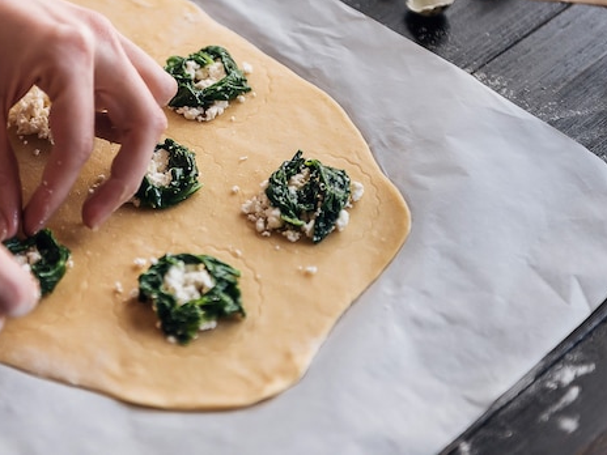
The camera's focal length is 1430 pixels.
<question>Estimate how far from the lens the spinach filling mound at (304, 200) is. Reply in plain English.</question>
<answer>The camera is 581 mm from the spinach filling mound at (304, 200).</answer>
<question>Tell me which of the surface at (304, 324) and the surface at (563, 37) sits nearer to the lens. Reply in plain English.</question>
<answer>Looks like the surface at (304, 324).</answer>
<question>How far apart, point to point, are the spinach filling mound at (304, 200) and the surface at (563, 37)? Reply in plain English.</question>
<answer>roughly 163 mm</answer>
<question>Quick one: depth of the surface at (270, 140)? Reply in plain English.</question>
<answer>615 mm.</answer>
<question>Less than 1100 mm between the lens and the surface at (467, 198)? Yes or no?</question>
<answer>Yes</answer>
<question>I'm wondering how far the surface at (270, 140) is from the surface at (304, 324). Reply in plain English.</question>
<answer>Estimated: 99 mm.</answer>
